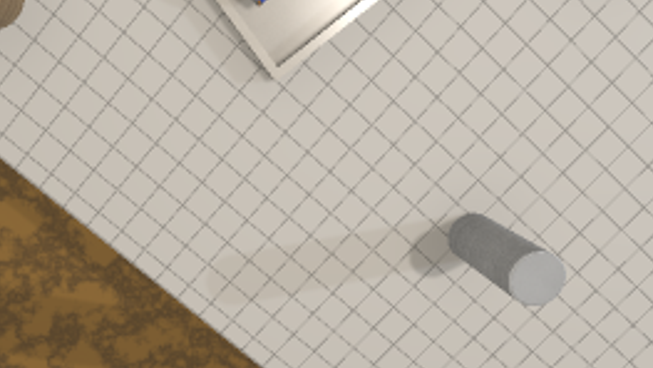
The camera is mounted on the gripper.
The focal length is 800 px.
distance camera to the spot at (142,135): 0.45 m
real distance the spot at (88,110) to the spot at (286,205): 0.13 m
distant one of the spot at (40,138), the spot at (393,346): the spot at (393,346)
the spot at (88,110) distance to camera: 0.44 m
